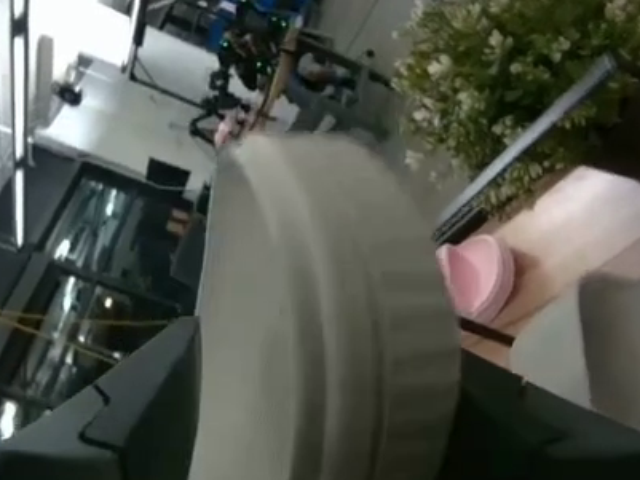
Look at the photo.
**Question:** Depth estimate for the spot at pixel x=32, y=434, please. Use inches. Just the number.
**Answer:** 2.1

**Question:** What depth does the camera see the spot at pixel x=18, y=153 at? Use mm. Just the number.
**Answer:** 3793

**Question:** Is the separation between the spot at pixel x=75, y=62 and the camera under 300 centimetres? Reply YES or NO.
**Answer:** NO

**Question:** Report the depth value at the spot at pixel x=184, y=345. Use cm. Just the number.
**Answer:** 8.4

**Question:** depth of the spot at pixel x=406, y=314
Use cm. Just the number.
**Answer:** 7.2

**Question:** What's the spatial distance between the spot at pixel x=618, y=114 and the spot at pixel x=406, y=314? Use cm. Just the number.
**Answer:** 33.9

